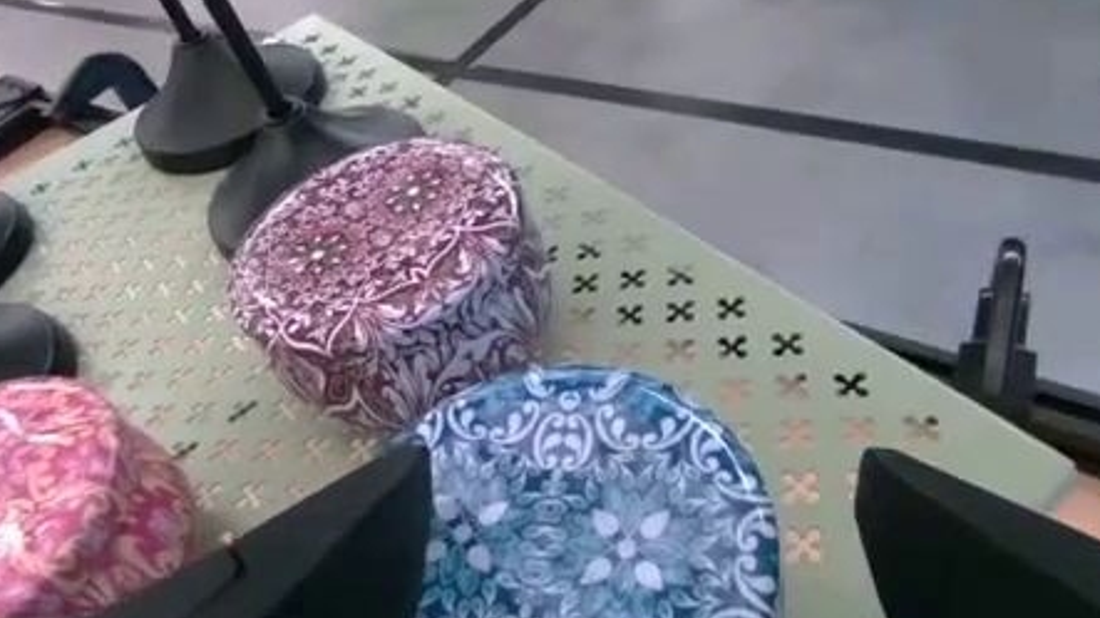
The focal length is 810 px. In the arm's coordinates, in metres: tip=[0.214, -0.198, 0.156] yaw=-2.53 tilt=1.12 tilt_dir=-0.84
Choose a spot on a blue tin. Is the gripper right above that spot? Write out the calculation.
Blue tin: pixel (582, 559)
Going straight down, the gripper lands at: (656, 481)
Offset right in the image: about -0.010 m
Offset up in the image: about -0.011 m
Image right, in the arm's axes = (cos(yaw), sin(yaw)) = (cos(-2.53), sin(-2.53)) = (-0.819, -0.574)
Image up, in the arm's axes = (-sin(yaw), cos(yaw)) = (0.574, -0.819)
Move = offset right * image right + offset up * image up = -0.010 * (-0.819, -0.574) + (-0.011) * (0.574, -0.819) = (0.002, 0.015) m
New position = tip + move = (0.214, -0.198) + (0.002, 0.015) = (0.216, -0.183) m
Distance to move = sqrt(0.002^2 + 0.015^2) = 0.015 m
Lined up (within 0.02 m)? 0.015 < 0.02, so yes
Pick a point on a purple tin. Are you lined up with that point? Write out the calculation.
Purple tin: pixel (386, 276)
Going straight down, the gripper lands at: (656, 481)
Offset right in the image: about -0.047 m
Offset up in the image: about 0.049 m
Image right, in the arm's axes = (cos(yaw), sin(yaw)) = (cos(-2.53), sin(-2.53)) = (-0.819, -0.574)
Image up, in the arm's axes = (-sin(yaw), cos(yaw)) = (0.574, -0.819)
Move = offset right * image right + offset up * image up = -0.047 * (-0.819, -0.574) + 0.049 * (0.574, -0.819) = (0.067, -0.013) m
New position = tip + move = (0.214, -0.198) + (0.067, -0.013) = (0.281, -0.211) m
Distance to move = sqrt(0.067^2 + (-0.013)^2) = 0.068 m
Lined up (within 0.02 m)? 0.068 >= 0.02, so no
